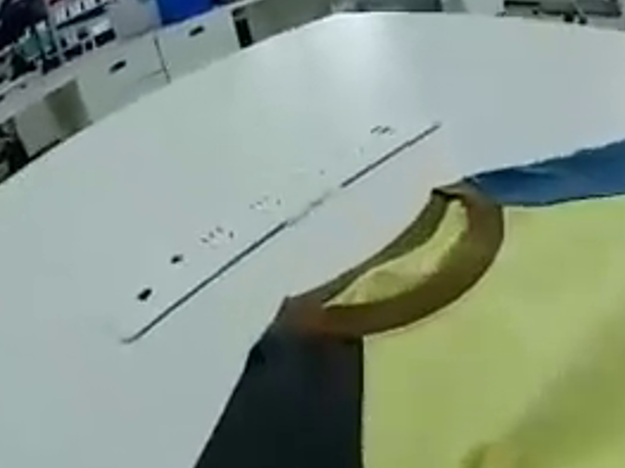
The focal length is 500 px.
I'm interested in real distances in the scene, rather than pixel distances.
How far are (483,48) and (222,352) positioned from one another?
52.1 cm

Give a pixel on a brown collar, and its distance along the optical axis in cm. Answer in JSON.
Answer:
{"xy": [414, 274], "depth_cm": 24.1}

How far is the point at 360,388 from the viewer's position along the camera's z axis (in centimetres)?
19.5

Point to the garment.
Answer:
[623, 376]

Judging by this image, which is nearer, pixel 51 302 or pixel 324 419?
pixel 324 419

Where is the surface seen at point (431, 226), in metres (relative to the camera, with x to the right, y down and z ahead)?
(0.066, -0.004, 0.277)

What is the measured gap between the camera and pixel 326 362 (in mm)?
210

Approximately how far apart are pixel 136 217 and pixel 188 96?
0.364 m

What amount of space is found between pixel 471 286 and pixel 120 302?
8.55 inches

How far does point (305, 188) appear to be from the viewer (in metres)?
0.359

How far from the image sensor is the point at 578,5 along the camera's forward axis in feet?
7.944

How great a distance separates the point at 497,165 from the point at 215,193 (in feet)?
0.705

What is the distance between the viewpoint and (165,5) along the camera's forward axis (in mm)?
2252

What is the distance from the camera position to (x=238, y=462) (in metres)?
0.181

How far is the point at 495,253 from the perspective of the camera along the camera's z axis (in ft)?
0.784

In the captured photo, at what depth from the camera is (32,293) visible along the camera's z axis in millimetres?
361

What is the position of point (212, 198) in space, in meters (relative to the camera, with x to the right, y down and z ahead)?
(-0.079, -0.029, 0.390)

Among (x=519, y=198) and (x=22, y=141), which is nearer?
(x=519, y=198)

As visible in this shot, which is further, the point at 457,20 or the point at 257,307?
the point at 457,20
